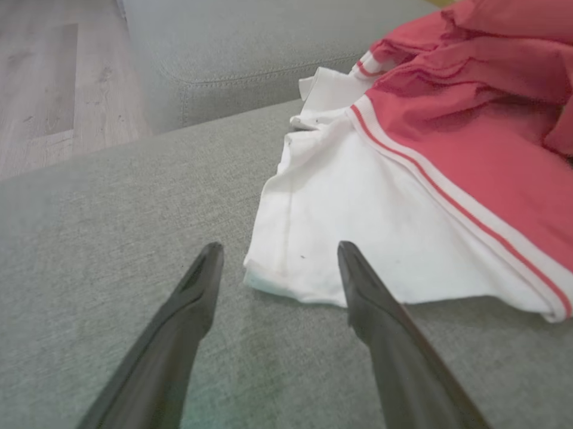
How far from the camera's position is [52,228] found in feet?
0.501

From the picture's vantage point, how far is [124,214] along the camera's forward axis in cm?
15.7

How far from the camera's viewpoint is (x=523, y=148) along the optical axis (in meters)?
0.152

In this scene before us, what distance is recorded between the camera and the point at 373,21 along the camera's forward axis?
454mm

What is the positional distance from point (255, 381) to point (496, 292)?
0.318ft

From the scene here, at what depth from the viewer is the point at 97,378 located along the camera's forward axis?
0.098 m

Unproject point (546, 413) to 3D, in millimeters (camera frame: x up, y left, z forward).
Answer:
(-67, -87, 92)

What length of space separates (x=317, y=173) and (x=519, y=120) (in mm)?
118

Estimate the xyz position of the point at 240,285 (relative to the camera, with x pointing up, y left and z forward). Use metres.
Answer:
(-0.030, 0.019, 0.123)

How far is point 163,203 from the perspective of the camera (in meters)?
0.162

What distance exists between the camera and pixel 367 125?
18.5 centimetres

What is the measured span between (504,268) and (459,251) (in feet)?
0.058

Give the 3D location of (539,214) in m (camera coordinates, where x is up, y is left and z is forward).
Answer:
(0.000, -0.113, 0.130)

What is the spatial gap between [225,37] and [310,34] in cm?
11.8

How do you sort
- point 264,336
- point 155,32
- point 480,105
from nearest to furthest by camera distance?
point 264,336
point 480,105
point 155,32

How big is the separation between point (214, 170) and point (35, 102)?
1.223 metres

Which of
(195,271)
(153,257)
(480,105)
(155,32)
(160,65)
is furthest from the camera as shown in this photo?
(155,32)

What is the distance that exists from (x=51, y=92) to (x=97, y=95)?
196 millimetres

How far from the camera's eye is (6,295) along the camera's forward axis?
12.3cm

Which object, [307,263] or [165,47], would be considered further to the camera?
[165,47]

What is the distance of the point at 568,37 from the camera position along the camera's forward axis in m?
0.134

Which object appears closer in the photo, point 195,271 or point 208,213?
point 195,271

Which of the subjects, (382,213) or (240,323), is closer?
(240,323)
